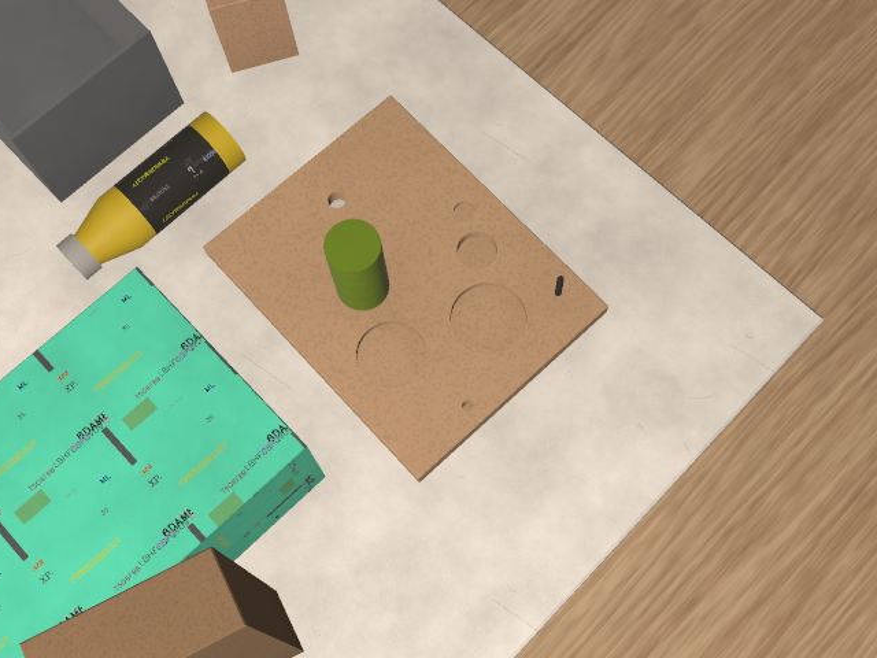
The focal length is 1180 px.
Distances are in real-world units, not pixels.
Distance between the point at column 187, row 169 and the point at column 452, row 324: 206 mm
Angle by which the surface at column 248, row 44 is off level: 90°
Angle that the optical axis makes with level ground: 71°
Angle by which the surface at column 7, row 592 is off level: 0°
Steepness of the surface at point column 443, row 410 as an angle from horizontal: 0°
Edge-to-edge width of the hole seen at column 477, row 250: 27 mm
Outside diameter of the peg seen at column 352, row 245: 36 mm
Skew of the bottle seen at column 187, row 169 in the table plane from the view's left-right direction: 44°
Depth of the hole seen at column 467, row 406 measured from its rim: 10 mm
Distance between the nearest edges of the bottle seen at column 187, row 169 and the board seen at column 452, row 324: 28 mm
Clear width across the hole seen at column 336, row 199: 12 mm
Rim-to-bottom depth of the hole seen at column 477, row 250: 9 mm
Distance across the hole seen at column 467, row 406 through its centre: 8 mm
